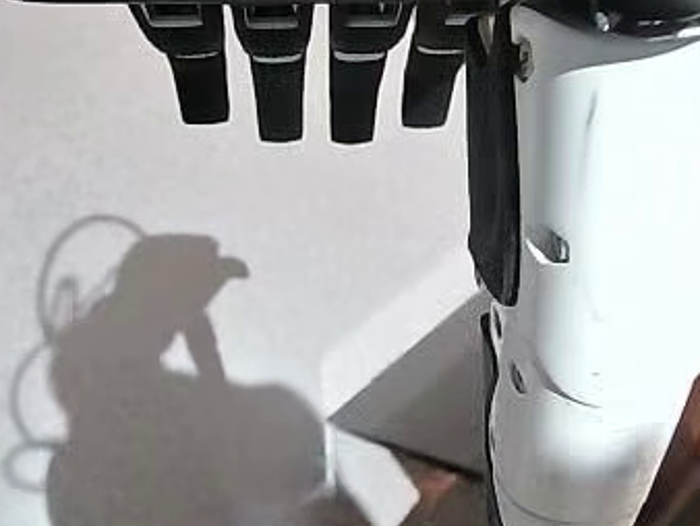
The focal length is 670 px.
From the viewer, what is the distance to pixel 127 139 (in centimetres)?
62.6

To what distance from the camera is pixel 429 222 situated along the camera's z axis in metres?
0.694

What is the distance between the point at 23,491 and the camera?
55.4cm

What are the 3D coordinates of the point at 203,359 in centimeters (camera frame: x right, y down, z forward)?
(-13.2, 8.5, 60.8)

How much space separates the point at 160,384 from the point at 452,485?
28.1 centimetres

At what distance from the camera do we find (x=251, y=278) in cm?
63.2

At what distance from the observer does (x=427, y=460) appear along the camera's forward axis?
0.646m

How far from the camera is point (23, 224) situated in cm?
58.8

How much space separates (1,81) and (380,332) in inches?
17.02

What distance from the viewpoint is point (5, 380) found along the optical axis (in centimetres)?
56.3

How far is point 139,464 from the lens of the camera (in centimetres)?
58.0

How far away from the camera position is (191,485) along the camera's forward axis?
1.928ft

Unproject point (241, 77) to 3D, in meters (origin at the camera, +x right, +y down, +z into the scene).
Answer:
(-0.113, -0.191, 0.669)

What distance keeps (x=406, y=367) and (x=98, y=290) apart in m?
0.294

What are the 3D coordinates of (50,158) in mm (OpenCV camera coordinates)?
(-279, -97, 604)

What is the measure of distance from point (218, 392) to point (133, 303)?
110 millimetres

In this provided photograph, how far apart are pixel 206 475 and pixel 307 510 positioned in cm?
9.3

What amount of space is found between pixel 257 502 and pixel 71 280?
0.252 metres
